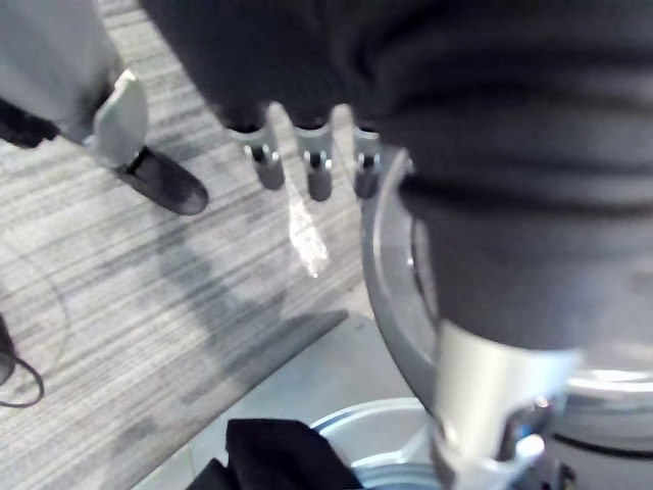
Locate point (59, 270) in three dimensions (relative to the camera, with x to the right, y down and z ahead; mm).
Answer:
(-389, 26, 434)

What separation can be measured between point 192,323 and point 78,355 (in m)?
0.158

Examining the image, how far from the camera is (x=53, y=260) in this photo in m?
0.429

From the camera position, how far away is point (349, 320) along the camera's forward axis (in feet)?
2.103

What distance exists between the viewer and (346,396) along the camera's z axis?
46.2 centimetres

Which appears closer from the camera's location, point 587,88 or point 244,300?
point 587,88

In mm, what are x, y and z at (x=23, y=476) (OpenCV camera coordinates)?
(-455, 329, 433)

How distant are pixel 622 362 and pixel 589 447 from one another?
12.1cm

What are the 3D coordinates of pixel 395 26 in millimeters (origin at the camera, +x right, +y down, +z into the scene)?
(9, -34, 47)

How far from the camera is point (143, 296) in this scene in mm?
487

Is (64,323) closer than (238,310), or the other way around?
(64,323)

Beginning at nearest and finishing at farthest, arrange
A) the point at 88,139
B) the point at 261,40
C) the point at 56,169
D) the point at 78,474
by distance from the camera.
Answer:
1. the point at 261,40
2. the point at 88,139
3. the point at 56,169
4. the point at 78,474

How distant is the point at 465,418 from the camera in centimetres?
6.9

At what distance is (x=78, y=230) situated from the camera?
0.439 m

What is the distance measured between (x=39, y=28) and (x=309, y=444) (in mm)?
436

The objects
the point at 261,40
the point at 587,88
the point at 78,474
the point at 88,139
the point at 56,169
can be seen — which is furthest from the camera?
the point at 78,474

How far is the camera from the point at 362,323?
2.013 feet

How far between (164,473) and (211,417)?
0.331 feet

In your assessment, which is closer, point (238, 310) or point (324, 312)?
point (238, 310)

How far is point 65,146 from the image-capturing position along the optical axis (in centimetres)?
42.4

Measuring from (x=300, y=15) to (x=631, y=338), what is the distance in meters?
0.211

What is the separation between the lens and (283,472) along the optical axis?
0.355 m

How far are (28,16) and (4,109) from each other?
8.6 centimetres
